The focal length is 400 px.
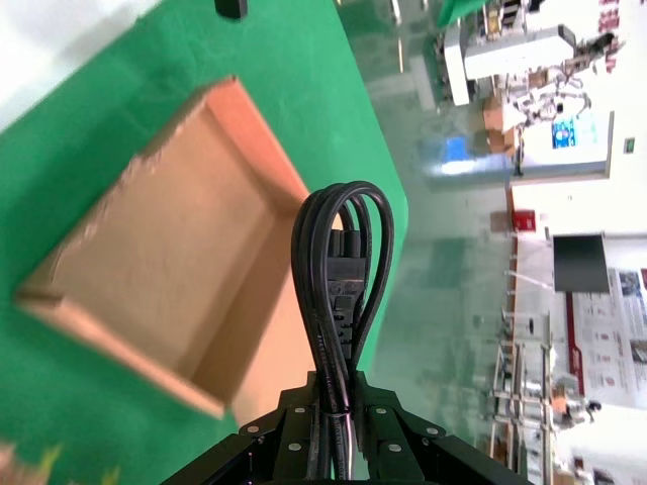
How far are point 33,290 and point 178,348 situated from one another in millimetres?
146

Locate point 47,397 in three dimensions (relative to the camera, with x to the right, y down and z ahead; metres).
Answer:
(-0.195, 0.108, 0.274)

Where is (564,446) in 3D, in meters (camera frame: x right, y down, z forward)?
(2.555, 2.161, 4.181)

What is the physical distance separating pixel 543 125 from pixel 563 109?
0.927 ft

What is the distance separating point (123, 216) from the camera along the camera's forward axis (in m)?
0.325

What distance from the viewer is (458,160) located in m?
4.159

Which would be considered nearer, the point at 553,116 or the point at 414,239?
the point at 414,239

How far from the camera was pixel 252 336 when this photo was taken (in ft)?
1.284

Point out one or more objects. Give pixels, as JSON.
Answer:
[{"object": "cord", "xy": [339, 254]}]

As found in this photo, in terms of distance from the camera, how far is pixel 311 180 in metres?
0.583

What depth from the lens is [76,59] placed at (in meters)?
0.308

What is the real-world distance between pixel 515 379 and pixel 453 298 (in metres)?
1.604

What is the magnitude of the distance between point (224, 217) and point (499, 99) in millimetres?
5376

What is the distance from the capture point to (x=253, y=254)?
0.462m

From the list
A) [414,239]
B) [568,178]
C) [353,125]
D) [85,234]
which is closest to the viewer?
[85,234]

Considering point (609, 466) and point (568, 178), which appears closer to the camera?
point (609, 466)

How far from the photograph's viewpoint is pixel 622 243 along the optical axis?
528.7cm

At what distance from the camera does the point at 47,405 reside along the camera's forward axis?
27.4 cm
